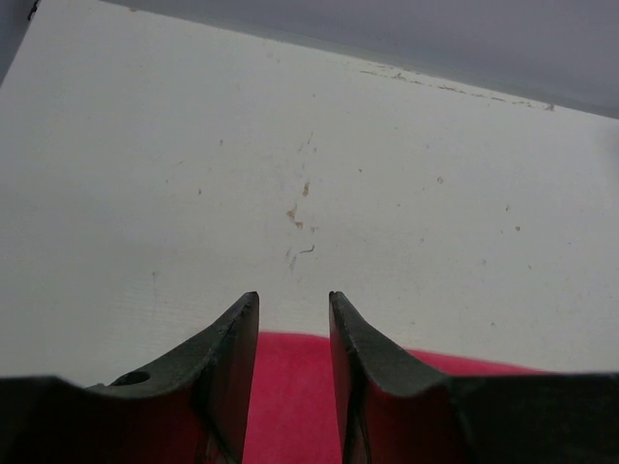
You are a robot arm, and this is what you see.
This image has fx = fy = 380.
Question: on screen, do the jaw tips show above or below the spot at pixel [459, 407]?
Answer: Above

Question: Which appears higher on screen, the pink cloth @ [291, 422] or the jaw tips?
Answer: The jaw tips

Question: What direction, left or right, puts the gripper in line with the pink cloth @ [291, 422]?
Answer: Left

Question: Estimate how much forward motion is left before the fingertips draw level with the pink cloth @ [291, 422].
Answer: 10 mm

